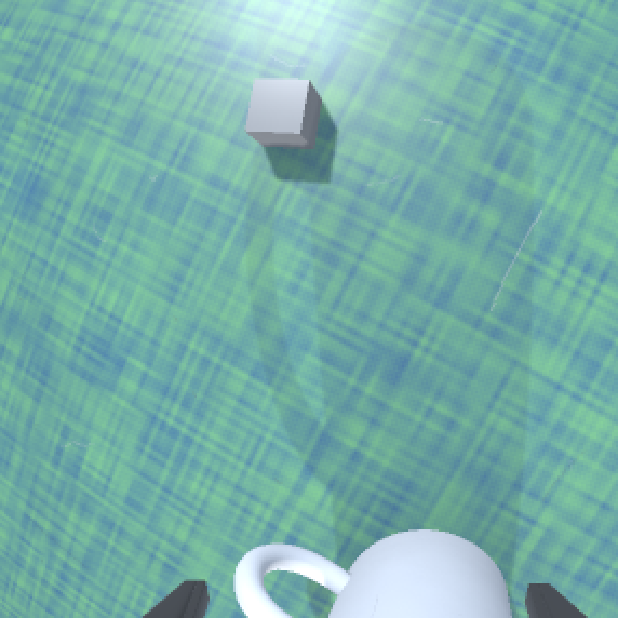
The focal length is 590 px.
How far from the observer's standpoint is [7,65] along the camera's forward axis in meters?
0.27

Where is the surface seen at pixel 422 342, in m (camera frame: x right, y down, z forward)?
(0.043, 0.013, 0.219)

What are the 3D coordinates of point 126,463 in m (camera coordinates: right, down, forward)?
(-0.084, 0.068, 0.251)

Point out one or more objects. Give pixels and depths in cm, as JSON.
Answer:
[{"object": "block", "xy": [284, 113], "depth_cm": 21.1}, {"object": "mug", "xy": [396, 606], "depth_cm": 15.6}]

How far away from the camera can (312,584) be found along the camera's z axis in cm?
22.9

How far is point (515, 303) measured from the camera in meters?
0.21

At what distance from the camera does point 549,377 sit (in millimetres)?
207

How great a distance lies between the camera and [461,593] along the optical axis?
0.544ft

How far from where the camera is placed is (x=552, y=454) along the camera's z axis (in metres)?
0.21

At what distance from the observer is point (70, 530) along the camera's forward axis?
25.9 centimetres

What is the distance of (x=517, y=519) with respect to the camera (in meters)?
0.21
